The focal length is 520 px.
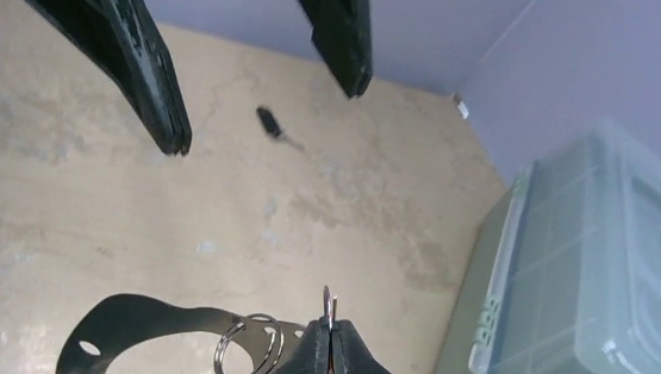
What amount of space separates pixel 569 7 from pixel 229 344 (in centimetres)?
72.6

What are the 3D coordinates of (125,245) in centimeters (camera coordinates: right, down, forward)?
(-17.3, 5.0, 43.6)

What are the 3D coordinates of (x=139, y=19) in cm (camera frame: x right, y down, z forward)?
(-4.6, -4.0, 12.7)

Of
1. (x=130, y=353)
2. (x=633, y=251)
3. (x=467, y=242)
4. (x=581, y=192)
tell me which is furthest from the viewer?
(x=467, y=242)

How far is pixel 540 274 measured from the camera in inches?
17.15

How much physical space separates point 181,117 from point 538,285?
0.371 meters

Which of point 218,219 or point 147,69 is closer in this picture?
point 147,69

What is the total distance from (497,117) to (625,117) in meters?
0.224

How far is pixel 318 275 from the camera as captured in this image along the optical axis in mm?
518

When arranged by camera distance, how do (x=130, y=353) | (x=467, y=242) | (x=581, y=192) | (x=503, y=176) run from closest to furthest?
1. (x=130, y=353)
2. (x=581, y=192)
3. (x=467, y=242)
4. (x=503, y=176)

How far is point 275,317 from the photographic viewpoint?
46.0cm

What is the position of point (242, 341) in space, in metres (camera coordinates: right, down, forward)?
(-0.074, 0.130, 0.428)

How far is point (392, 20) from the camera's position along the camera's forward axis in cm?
81.8

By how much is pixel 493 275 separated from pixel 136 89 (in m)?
0.413

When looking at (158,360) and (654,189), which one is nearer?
(158,360)

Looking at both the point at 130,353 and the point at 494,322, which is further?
the point at 494,322

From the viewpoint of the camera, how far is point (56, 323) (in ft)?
1.205

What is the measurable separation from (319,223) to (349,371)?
1.552 ft

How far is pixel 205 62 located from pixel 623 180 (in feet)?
1.616

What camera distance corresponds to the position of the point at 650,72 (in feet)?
2.293

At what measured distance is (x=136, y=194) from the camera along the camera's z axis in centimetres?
47.5

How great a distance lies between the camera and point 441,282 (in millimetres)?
603

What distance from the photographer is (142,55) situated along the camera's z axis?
128 mm
